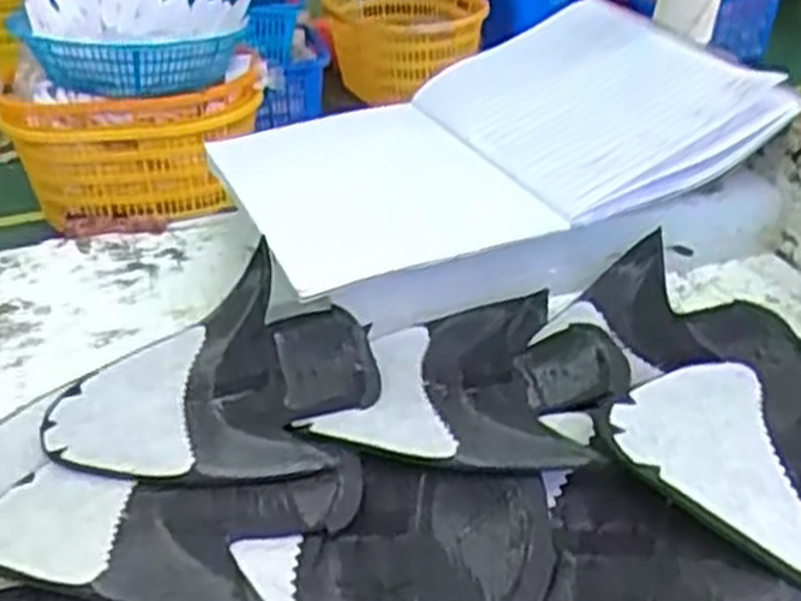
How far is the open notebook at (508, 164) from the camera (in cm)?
66.8
